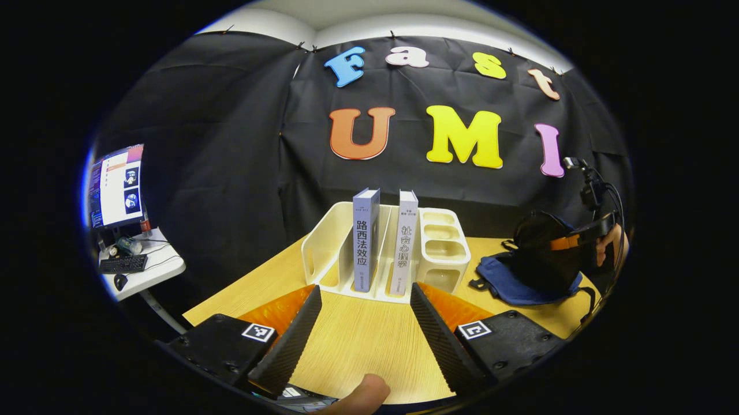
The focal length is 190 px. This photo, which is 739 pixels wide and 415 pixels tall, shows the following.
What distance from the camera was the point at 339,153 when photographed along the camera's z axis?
0.781 meters

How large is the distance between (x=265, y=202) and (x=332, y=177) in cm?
36.1

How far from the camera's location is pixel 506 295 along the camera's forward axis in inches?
11.50

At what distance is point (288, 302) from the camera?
0.103m

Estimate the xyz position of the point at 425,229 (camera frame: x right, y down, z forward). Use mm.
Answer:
(135, 52, 416)

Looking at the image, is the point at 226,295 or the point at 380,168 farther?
the point at 380,168

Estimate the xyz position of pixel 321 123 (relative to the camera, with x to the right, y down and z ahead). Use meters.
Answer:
(-0.226, -0.471, 0.765)

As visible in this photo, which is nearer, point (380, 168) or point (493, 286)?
point (493, 286)

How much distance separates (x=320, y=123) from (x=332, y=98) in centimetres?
17.5

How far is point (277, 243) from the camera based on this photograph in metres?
0.878

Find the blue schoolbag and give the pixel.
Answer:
(522, 276)

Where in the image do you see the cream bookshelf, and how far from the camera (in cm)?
(323, 253), 47.0 cm

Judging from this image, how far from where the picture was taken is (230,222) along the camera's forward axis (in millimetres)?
646

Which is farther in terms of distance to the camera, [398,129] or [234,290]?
[398,129]

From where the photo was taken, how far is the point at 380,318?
0.989 ft

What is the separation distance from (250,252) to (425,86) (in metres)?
1.236

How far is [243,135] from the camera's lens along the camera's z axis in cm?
60.7

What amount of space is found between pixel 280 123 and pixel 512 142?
1.135m

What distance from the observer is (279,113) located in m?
0.729
